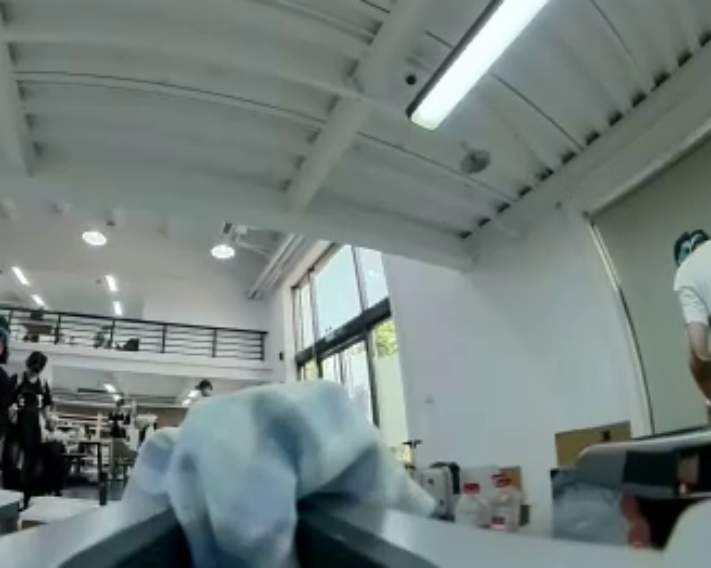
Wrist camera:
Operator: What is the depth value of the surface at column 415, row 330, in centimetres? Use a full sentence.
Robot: From where the picture was taken, the surface at column 415, row 330 is about 412.4 centimetres away.
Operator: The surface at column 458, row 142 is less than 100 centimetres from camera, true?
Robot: No.
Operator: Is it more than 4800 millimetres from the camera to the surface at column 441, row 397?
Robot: No.
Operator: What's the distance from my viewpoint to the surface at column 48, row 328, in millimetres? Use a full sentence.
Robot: The estimated depth of the surface at column 48, row 328 from the camera is 4804 millimetres.
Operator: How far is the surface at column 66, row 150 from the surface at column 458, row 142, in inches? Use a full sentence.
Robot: As the crow flies, the surface at column 66, row 150 to the surface at column 458, row 142 is 107.0 inches.
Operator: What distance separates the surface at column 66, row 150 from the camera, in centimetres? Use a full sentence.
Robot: Relative to the camera, the surface at column 66, row 150 sits at a depth of 157.4 centimetres.
